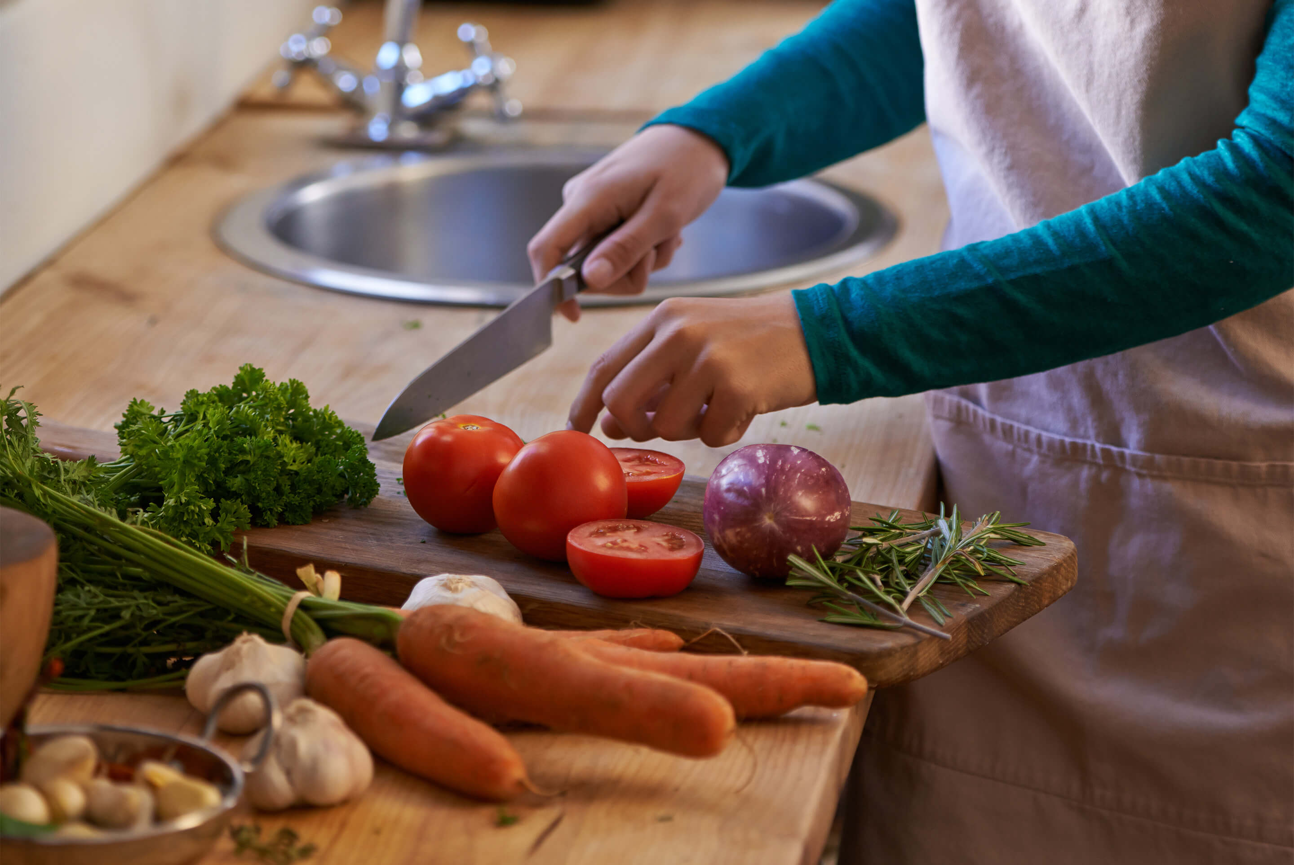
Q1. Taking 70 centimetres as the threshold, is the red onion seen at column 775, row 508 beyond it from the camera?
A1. yes

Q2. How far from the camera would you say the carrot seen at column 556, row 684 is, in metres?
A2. ~0.930 metres

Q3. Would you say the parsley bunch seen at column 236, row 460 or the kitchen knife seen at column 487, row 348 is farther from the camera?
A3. the kitchen knife

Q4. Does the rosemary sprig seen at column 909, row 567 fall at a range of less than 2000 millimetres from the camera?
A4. yes

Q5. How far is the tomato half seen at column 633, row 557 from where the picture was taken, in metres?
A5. ~1.016 metres

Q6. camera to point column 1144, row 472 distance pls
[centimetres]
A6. ~126.0 centimetres

